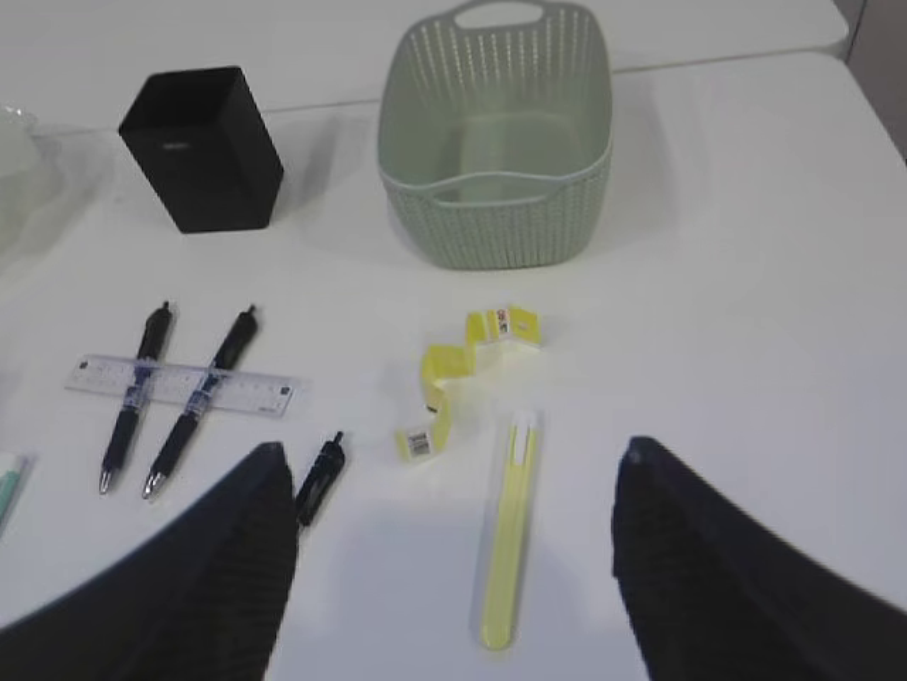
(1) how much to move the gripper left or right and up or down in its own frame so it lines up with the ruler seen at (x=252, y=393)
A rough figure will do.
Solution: Shift 5 inches left and 6 inches down.
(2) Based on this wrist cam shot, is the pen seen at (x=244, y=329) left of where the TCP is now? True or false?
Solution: true
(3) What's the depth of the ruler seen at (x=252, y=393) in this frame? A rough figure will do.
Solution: About 17 inches from the camera.
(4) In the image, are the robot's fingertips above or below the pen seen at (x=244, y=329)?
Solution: In the image, the robot's fingertips are below the pen seen at (x=244, y=329).
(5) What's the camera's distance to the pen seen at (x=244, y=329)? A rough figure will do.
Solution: Its depth is about 19 inches.
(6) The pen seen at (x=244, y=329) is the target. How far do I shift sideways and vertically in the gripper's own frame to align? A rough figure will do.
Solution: Go 5 inches left and 5 inches down.
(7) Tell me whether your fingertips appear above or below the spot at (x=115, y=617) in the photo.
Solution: The fingertips appear above the spot at (x=115, y=617) in the photo.
